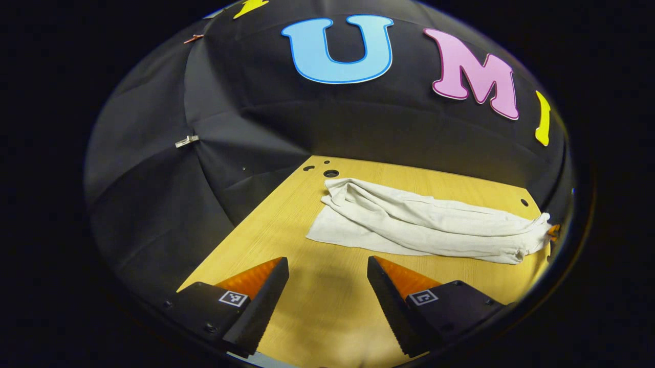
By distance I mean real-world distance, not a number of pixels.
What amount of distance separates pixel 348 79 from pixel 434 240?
0.52 meters

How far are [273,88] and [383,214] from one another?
22.11 inches

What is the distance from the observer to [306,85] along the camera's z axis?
414 mm

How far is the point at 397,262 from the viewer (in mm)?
272

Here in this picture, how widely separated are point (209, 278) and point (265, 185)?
52.6cm

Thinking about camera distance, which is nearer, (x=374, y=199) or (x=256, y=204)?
(x=374, y=199)

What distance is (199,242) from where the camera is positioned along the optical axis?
536mm

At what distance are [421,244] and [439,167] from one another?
1.277ft

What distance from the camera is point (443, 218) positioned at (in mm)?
333

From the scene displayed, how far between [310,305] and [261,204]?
34.1 cm

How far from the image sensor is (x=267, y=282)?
0.310 ft

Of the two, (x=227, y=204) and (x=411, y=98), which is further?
(x=227, y=204)

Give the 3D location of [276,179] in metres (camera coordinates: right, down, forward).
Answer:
(-0.231, -0.039, 0.703)

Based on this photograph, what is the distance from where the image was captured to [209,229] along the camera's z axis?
574mm

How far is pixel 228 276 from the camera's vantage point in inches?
9.94

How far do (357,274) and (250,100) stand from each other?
2.283ft

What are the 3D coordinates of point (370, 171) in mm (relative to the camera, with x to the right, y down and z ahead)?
(149, -62, 564)

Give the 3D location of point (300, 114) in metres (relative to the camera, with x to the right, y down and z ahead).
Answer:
(-0.096, -0.288, 0.515)

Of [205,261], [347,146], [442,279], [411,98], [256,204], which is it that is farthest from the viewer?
[256,204]

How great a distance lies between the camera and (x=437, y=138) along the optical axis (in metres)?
0.42

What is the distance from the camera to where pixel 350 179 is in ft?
1.33

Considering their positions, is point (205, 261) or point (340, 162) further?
point (340, 162)

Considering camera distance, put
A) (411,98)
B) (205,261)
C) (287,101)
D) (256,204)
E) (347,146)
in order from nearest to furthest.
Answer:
(205,261) → (411,98) → (287,101) → (347,146) → (256,204)
